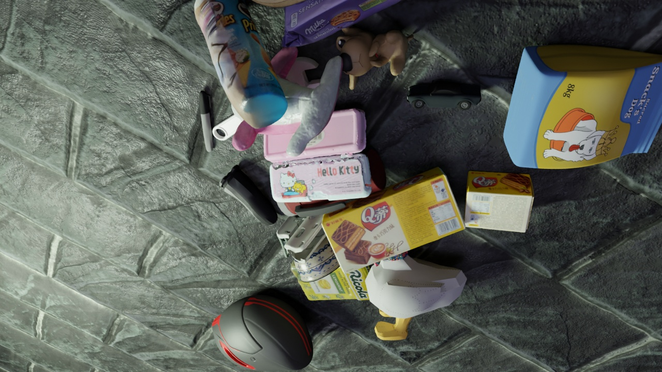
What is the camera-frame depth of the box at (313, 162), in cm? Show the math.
Opposite edges: (264, 157), (367, 157)
True span across the view ≈ 17.8 cm
Apparent span = 367 - 264 = 103 px
Focal length ≈ 470 px
Depth = focal length · true span / apparent span = 470 · 17.8 / 103 = 81.2 cm
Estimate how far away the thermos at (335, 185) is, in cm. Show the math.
Opposite edges: (271, 192), (385, 174)
True span across the view ≈ 21.2 cm
Apparent span = √((385 - 271)² + (192 - 174)²) = 115 px
Depth = focal length · true span / apparent span = 470 · 21.2 / 115 = 86.6 cm
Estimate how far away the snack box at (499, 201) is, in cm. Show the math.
Opposite edges: (465, 201), (533, 201)
True span across the view ≈ 11.7 cm
Apparent span = 533 - 465 = 68 px
Depth = focal length · true span / apparent span = 470 · 11.7 / 68 = 80.9 cm
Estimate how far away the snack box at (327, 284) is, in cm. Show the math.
Opposite edges: (290, 269), (367, 274)
True span across the view ≈ 17.7 cm
Apparent span = √((367 - 290)² + (274 - 269)²) = 77 px
Depth = focal length · true span / apparent span = 470 · 17.7 / 77 = 108.0 cm
